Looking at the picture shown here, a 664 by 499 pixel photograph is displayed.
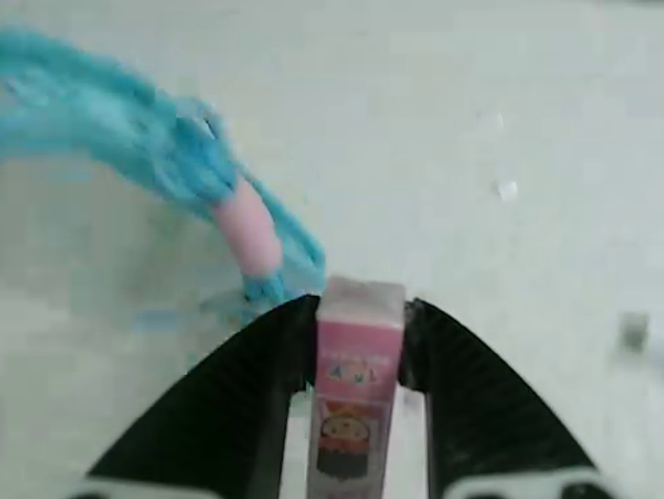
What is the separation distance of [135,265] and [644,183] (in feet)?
0.949

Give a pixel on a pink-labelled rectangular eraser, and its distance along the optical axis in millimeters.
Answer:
(357, 406), 130 millimeters

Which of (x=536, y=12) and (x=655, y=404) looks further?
(x=536, y=12)

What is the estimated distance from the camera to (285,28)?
1.429 ft

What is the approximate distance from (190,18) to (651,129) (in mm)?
333

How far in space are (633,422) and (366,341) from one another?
0.642ft

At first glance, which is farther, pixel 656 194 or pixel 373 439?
pixel 656 194

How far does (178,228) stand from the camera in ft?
1.201

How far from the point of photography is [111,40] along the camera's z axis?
0.459 metres

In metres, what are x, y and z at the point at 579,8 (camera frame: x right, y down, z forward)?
(0.169, -0.165, 0.396)

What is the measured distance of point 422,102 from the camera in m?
0.377

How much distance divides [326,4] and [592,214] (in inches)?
9.93

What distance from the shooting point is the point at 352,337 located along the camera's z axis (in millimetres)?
124

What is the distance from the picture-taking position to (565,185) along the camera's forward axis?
1.071 ft

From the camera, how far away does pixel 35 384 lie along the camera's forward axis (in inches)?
13.01

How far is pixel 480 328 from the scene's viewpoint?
297 millimetres

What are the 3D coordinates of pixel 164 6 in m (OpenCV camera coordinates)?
(-0.128, -0.187, 0.471)

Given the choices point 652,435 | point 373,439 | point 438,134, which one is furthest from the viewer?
point 438,134
